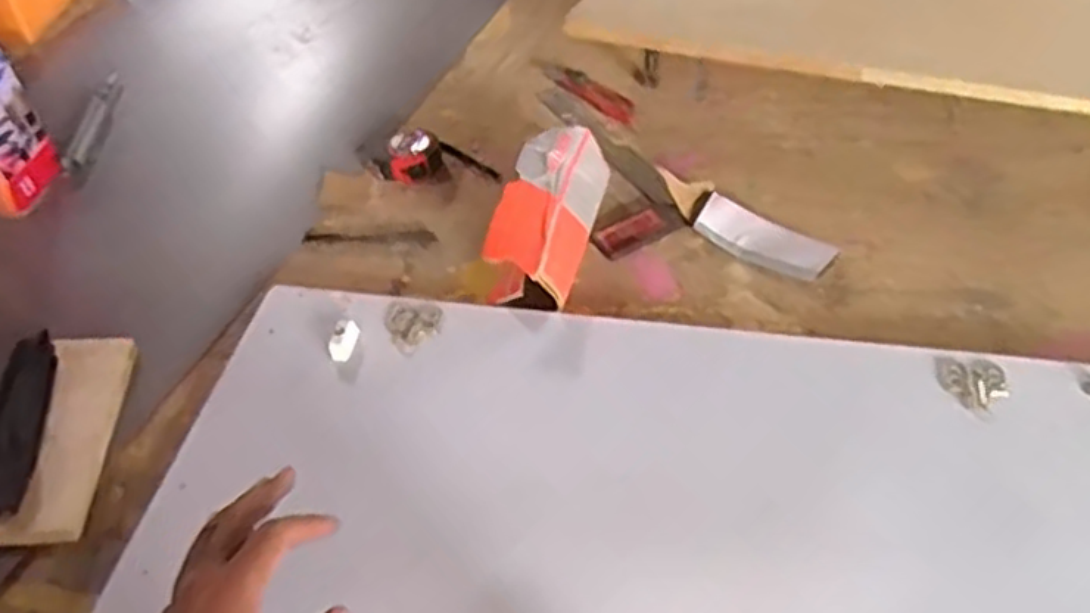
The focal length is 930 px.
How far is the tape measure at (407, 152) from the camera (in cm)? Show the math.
Edge pixels: (372, 163), (443, 163)
Actual size ~ 8.2 cm
Size in pixels = 443 - 372 = 71 px
Depth = focal length * actual size / size in pixels = 930 * 8.2 / 71 = 107.4 cm
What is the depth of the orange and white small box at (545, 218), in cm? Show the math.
Edge pixels: (572, 126), (514, 302)
Actual size ~ 18.9 cm
Size in pixels = sqrt((572 - 514)**2 + (302 - 126)**2) = 185 px
Depth = focal length * actual size / size in pixels = 930 * 18.9 / 185 = 95.0 cm
